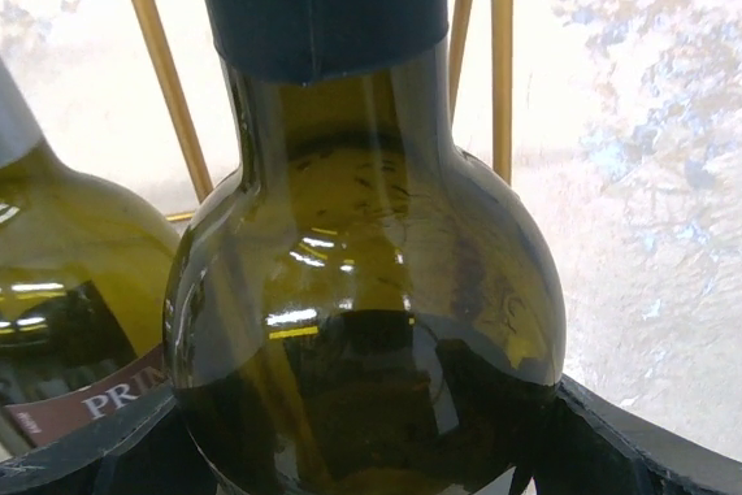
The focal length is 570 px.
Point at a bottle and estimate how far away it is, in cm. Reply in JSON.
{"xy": [365, 325], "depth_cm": 7.9}
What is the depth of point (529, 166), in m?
0.319
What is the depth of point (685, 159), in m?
0.315
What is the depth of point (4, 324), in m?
0.140
